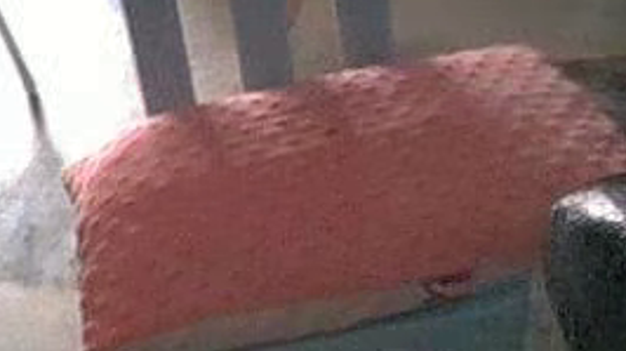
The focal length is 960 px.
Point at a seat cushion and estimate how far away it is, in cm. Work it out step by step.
Location: (292, 213)
Endpoints: (82, 259), (621, 136)
Apparent span = √((621 − 82)² + (259 − 136)²) = 553 px
Real span ≈ 38.6 cm
Depth = focal length × real span ÷ apparent span = 960 × 38.6 ÷ 553 = 67.0 cm
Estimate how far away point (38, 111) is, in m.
1.39
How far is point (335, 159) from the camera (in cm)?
68.5
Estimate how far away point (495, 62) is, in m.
0.76
